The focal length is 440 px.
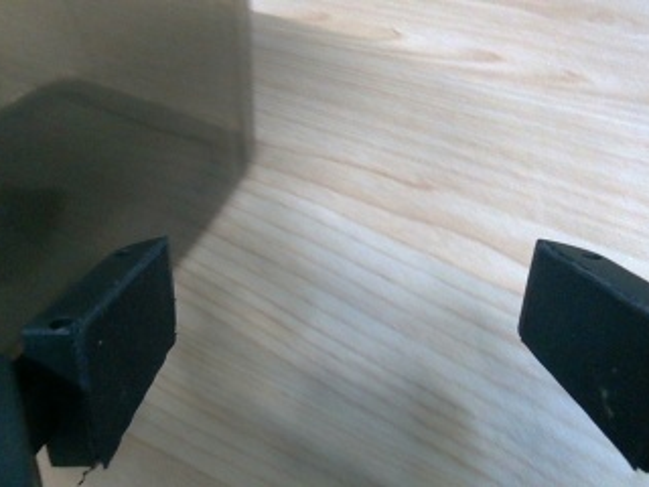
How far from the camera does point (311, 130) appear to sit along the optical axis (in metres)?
0.18

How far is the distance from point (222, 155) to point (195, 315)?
71mm

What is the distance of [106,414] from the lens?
66 millimetres

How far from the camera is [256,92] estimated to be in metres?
0.20

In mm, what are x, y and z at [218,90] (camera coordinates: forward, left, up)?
(202, 49, 71)

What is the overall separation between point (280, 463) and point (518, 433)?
6.1cm

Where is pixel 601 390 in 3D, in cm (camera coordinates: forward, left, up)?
(7.6, -4.7, -2.5)

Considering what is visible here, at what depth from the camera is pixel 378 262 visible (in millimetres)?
146

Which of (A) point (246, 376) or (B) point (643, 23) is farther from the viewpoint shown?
(B) point (643, 23)

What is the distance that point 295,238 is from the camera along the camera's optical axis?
15.2 centimetres

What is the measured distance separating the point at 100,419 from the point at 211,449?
5.5cm

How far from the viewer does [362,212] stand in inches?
6.25

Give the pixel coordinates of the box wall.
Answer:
(55, 130)

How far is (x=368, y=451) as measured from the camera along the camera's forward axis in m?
0.11

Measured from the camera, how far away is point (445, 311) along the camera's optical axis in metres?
0.14

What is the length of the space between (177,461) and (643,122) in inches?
8.33

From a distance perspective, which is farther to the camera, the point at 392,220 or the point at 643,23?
the point at 643,23

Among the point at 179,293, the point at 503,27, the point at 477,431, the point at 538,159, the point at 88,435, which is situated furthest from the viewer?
the point at 503,27
